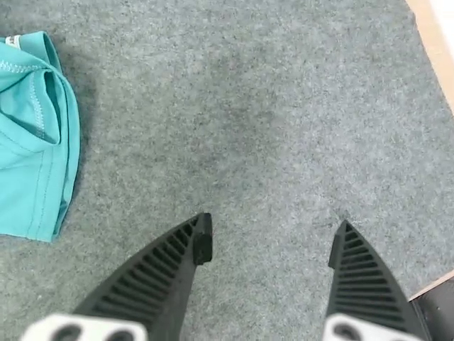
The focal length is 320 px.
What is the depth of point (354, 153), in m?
0.347
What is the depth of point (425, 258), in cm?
35.0
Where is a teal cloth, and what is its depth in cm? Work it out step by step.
Location: (40, 131)
Endpoints: (40, 32), (40, 239)
Span in the image = 239 - 32 = 207 px
Actual span: about 16.5 cm
Distance = focal length * actual span / span in the image = 320 * 16.5 / 207 = 25.5 cm
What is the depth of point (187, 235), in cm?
11.7
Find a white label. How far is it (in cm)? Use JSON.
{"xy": [11, 40], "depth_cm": 24.9}
